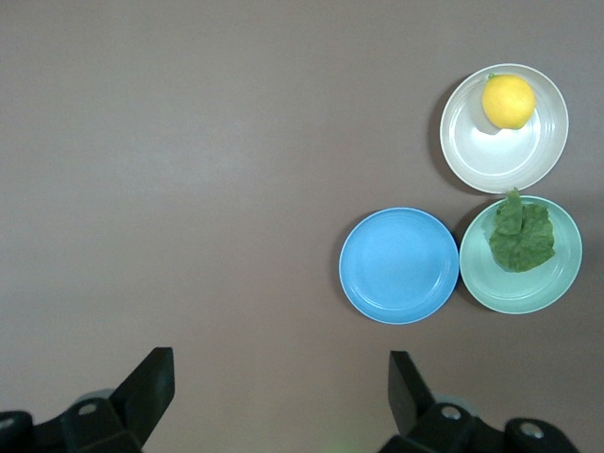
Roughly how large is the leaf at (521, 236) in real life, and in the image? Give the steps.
Real size ≈ 11.5 cm
Edges: (504, 267), (541, 205)
Size in pixels = sqrt((541 - 504)^2 + (267 - 205)^2) = 72 px
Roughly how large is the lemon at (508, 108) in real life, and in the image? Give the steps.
Real size ≈ 7.7 cm
Edges: (508, 75), (508, 127)
Size in pixels = 127 - 75 = 52 px
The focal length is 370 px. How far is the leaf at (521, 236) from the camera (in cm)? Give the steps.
Depth = focal length * real size / size in pixels = 370 * 11.5 / 72 = 59.1 cm
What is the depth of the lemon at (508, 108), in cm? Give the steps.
Depth = focal length * real size / size in pixels = 370 * 7.7 / 52 = 54.8 cm
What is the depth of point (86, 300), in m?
0.655
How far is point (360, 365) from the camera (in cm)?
65.7
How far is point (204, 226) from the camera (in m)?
0.629
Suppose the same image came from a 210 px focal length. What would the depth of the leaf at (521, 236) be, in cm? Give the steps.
Depth = focal length * real size / size in pixels = 210 * 11.5 / 72 = 33.5 cm
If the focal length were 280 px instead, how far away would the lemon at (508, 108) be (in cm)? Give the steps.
Depth = focal length * real size / size in pixels = 280 * 7.7 / 52 = 41.5 cm
